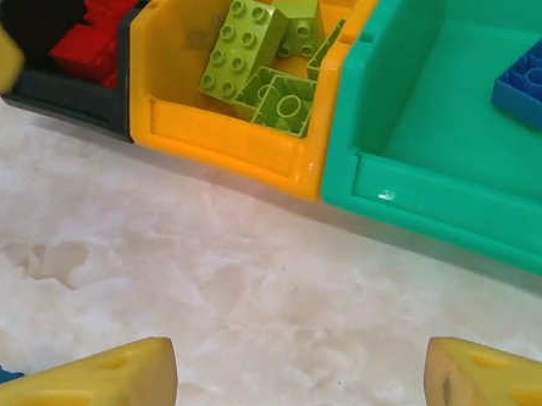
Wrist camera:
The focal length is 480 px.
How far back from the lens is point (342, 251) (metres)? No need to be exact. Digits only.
0.24
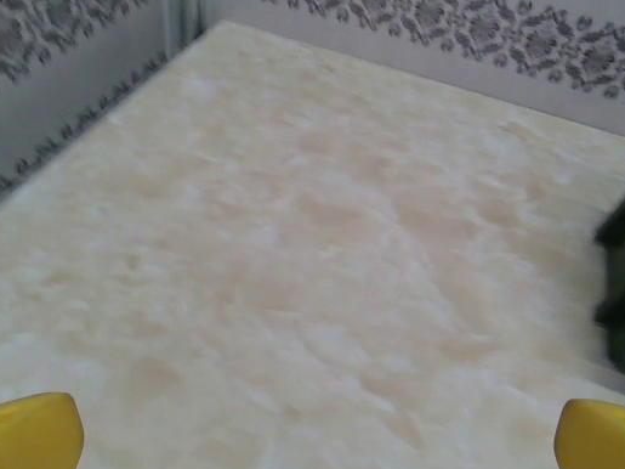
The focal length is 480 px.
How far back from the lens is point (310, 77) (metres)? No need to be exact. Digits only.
0.52
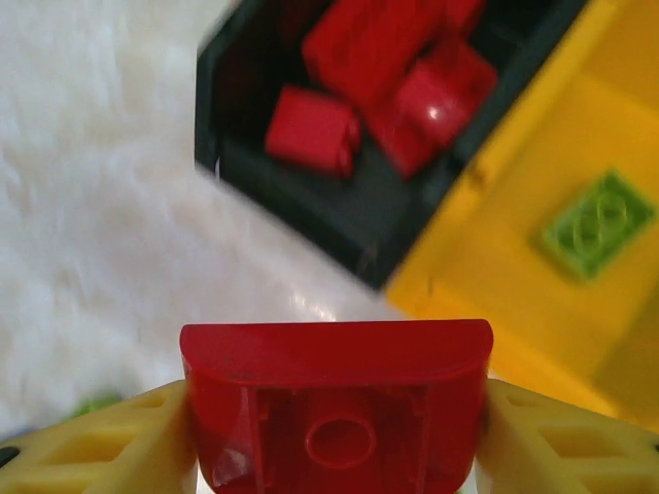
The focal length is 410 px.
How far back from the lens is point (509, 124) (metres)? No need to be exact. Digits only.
0.15
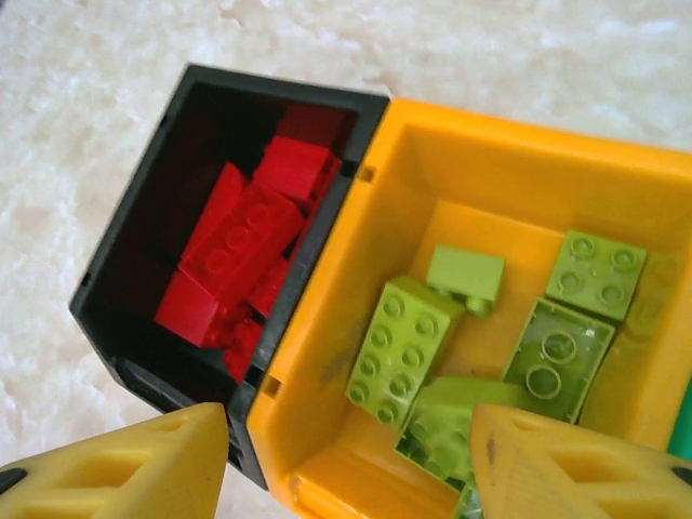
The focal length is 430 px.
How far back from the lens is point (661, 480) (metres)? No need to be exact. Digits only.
0.06
